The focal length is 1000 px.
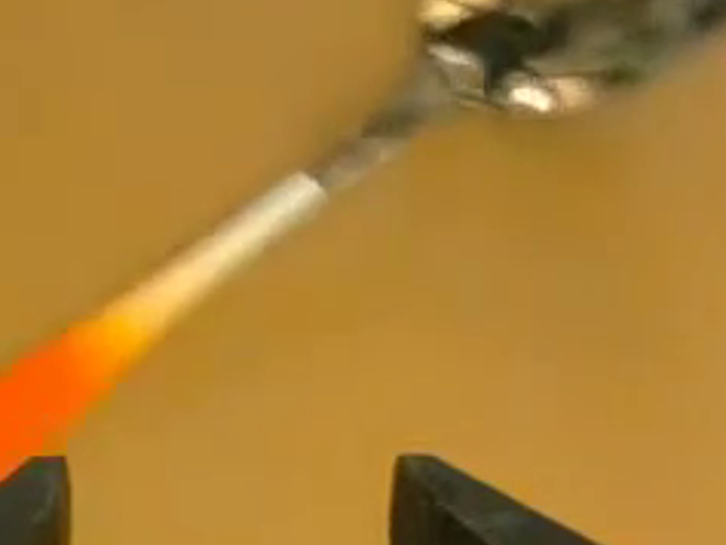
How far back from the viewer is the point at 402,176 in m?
0.187

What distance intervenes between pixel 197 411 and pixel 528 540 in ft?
0.420

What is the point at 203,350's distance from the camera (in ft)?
0.655

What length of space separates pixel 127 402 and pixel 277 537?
4.5cm

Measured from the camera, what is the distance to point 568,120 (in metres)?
0.183

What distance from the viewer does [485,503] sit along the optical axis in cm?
9.4

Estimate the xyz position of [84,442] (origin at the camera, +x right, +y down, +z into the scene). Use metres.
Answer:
(-0.061, 0.037, 0.208)

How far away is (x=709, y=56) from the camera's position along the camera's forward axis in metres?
0.179

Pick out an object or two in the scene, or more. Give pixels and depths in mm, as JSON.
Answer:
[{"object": "spoon", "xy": [534, 29], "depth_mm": 162}]

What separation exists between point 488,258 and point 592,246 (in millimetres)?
18

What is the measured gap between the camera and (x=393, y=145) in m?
0.185

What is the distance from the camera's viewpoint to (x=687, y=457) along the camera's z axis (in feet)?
0.672

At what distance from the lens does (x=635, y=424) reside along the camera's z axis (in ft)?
0.664

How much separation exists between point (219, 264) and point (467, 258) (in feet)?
0.153

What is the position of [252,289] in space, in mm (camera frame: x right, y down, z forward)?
(-22, 3, 195)
